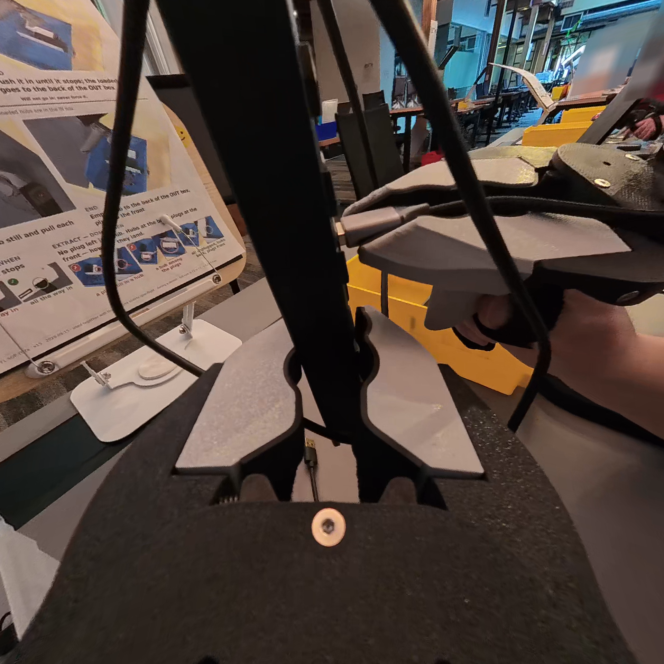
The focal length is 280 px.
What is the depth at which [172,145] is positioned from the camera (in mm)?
346

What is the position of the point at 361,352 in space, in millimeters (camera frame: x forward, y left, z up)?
(110, -11, -8)

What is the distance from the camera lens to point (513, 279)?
0.279 ft

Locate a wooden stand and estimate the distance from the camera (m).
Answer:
(233, 268), 0.405 m

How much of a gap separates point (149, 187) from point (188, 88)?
1.964 ft

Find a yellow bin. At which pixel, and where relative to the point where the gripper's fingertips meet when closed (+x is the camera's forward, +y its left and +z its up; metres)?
[409, 340], offset (-0.039, -0.031, -0.012)

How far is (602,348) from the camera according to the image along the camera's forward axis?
15.5cm

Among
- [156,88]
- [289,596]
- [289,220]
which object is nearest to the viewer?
[289,596]

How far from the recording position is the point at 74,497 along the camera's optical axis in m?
0.30

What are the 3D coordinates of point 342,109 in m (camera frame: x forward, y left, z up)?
(2.384, -0.087, 1.907)

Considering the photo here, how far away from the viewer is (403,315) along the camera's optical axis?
372 mm

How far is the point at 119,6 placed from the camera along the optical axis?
271.6cm

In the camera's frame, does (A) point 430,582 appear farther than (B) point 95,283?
No

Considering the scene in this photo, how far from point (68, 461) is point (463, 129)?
6153mm

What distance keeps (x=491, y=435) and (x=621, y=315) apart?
13.9cm

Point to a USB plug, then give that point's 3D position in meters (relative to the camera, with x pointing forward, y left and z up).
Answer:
[374,221], at (0.101, -0.015, 0.040)

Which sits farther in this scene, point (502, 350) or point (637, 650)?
point (502, 350)

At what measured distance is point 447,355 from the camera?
37.0 cm

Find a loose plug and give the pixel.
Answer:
[310,449]

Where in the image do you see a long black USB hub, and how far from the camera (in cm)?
(258, 179), 6.2 cm

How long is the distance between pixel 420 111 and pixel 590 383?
438.5cm

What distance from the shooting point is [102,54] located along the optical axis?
11.99 inches
